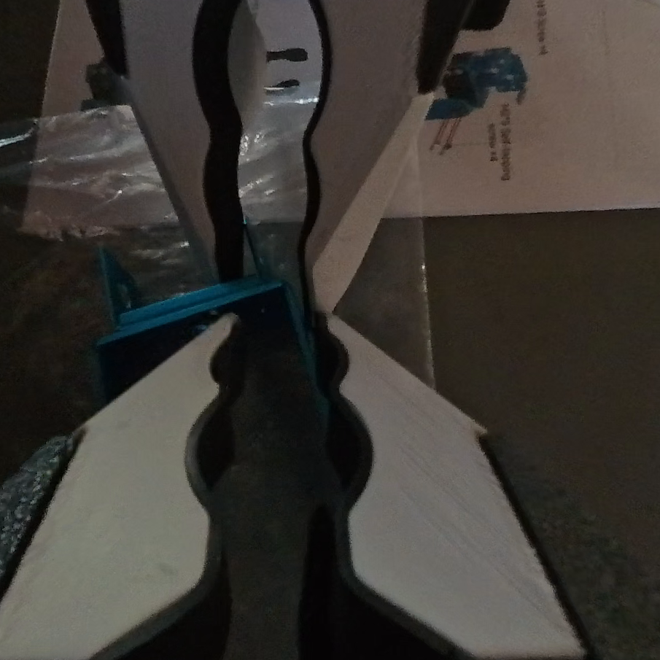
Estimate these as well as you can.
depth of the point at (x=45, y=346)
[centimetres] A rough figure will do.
18 centimetres

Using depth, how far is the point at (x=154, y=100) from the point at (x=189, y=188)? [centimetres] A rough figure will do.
2 centimetres

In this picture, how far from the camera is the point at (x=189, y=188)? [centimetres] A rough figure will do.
15 centimetres

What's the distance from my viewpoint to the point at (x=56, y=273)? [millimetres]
189 millimetres

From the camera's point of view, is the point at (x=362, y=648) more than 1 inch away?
yes

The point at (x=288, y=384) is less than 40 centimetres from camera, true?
yes

